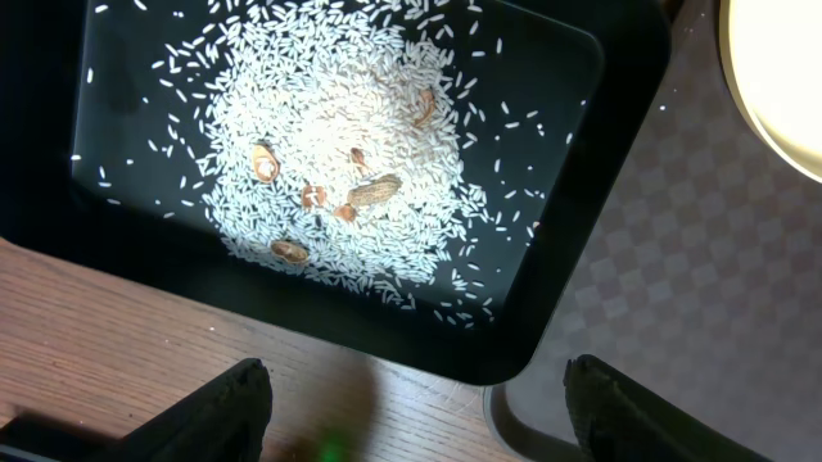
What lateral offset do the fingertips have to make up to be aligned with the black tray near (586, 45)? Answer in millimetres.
For the black tray near (586, 45): 83 mm right.
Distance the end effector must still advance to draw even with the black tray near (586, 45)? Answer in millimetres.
That'd be 146 mm.
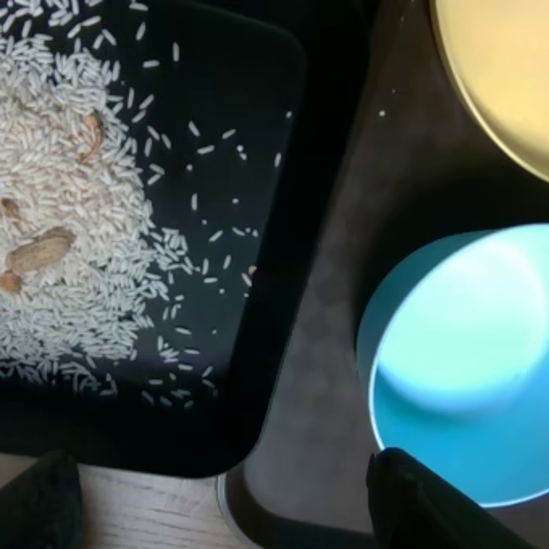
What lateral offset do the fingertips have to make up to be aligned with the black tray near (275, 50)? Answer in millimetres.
For the black tray near (275, 50): 22 mm right.
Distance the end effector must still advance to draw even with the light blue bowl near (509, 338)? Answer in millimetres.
That'd be 142 mm.
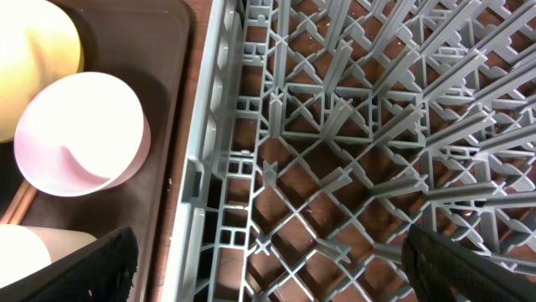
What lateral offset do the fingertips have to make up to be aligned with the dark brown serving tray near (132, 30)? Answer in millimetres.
For the dark brown serving tray near (132, 30): 164 mm left.
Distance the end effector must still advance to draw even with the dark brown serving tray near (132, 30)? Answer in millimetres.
That'd be 287 mm.
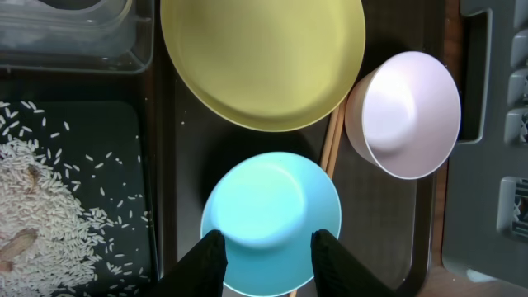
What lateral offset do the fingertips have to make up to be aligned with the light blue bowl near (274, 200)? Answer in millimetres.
For the light blue bowl near (274, 200): 9 mm right.
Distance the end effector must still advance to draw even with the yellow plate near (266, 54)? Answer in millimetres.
That'd be 192 mm.
